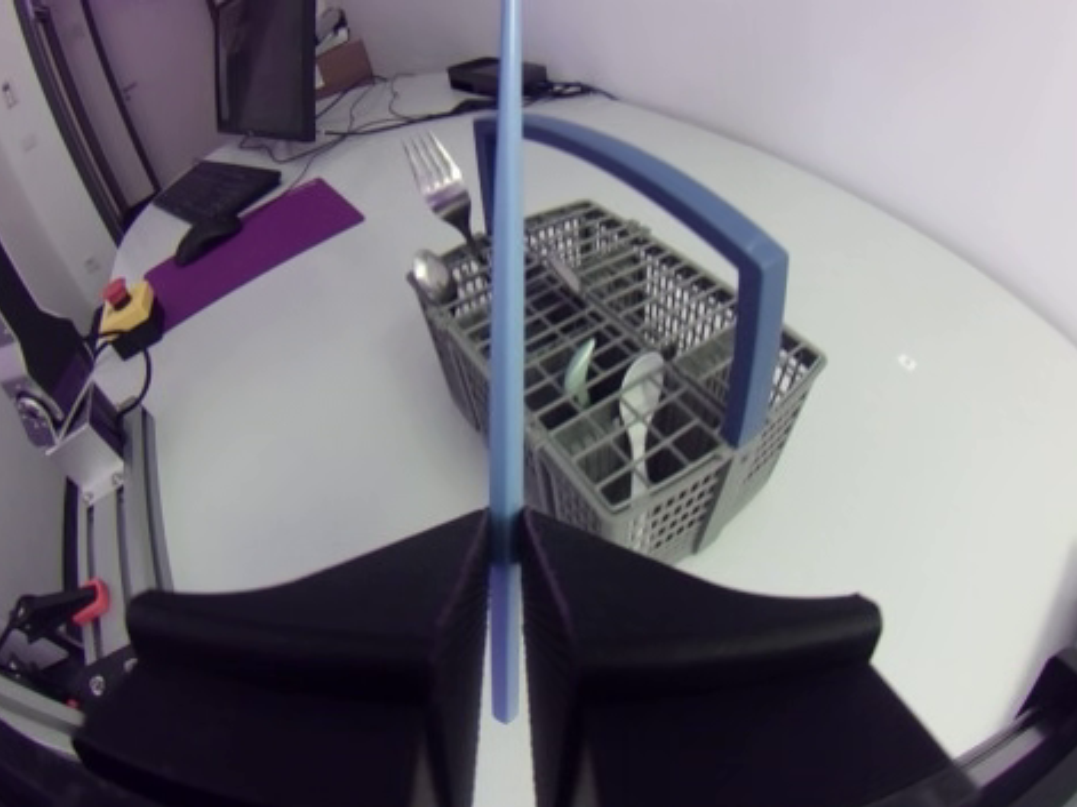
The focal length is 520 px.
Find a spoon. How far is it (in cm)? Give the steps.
Pixel: (428, 266)
Edge pixels: (416, 252), (448, 299)
Span in pixels = √((448 - 416)² + (299 - 252)²) = 57 px
True span ≈ 3.4 cm
Depth = focal length · true span / span in pixels = 520 · 3.4 / 57 = 31.0 cm
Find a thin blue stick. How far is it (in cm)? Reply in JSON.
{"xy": [504, 494], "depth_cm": 10.5}
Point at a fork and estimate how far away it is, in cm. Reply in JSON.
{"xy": [433, 168], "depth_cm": 28.8}
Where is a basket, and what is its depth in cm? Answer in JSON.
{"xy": [687, 488], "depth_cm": 22.0}
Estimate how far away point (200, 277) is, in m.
0.640
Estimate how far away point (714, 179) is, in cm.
61.4
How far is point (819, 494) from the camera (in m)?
0.306
